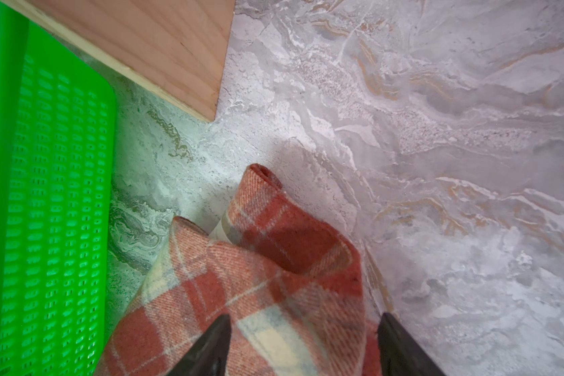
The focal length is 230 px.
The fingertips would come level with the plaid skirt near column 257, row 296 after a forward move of 4.0 cm.
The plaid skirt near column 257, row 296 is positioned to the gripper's left.
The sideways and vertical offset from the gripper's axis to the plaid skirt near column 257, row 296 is 2.8 cm to the left and 2.8 cm down.
